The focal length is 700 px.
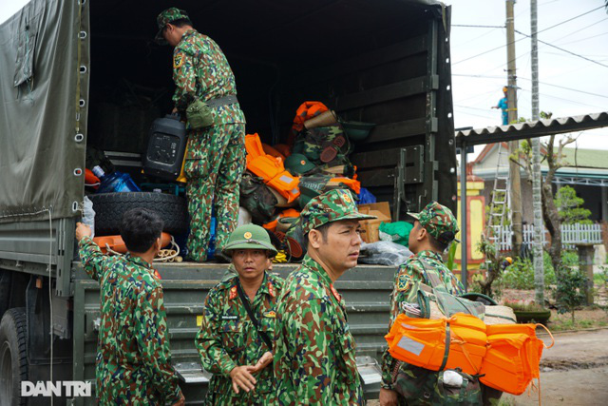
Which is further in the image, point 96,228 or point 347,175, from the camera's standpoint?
point 347,175

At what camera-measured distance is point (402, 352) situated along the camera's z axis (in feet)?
8.67

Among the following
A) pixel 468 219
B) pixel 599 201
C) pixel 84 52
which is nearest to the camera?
pixel 84 52

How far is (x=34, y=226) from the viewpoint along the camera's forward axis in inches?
170

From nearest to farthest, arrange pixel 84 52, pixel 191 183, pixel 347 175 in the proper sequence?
1. pixel 84 52
2. pixel 191 183
3. pixel 347 175

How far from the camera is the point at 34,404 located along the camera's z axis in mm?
4191

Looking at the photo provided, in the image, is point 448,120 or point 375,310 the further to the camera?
point 448,120

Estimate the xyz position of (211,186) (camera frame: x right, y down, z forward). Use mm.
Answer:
(-620, -108, 4660)

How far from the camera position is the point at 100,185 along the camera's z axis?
4.93m

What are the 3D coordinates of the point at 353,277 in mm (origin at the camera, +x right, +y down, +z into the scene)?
(311, 461, 4332)

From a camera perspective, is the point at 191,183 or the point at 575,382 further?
the point at 575,382

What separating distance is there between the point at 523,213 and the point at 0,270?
21245 millimetres

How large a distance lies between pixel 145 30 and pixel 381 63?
2305 mm

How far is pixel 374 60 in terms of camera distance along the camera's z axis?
5.91 meters

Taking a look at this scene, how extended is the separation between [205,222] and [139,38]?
112 inches

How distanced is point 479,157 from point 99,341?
1150 inches

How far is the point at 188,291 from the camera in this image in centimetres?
382

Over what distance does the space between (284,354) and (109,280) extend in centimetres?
125

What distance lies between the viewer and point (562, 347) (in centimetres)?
812

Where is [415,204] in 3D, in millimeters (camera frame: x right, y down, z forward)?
(857, 15, 5340)

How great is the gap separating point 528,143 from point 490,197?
9.44m

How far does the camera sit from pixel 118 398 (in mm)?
3062

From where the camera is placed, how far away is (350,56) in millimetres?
6270
